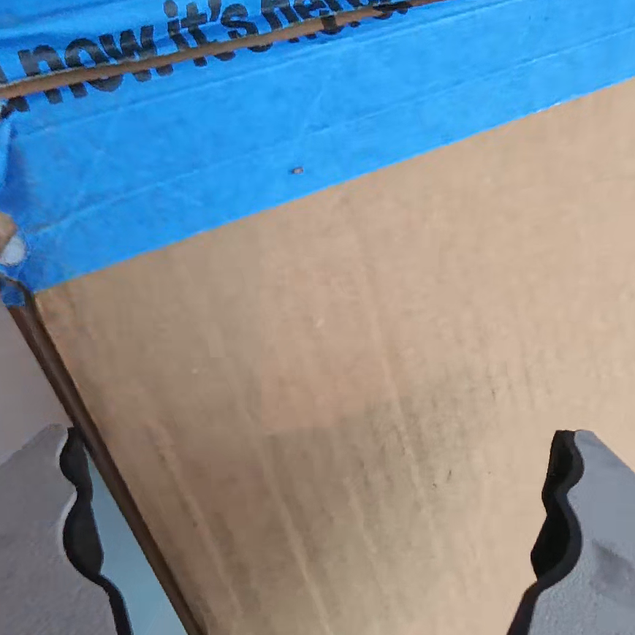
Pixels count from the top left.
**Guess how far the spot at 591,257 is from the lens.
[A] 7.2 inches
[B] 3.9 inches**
A

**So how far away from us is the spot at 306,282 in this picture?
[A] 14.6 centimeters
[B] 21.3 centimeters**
A

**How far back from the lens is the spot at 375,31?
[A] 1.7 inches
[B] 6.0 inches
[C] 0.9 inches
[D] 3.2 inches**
B

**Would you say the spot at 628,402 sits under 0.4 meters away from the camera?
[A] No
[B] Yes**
B

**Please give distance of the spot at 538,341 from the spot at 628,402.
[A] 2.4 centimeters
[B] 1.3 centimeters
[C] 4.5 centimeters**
C

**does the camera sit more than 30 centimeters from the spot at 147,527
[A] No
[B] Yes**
A

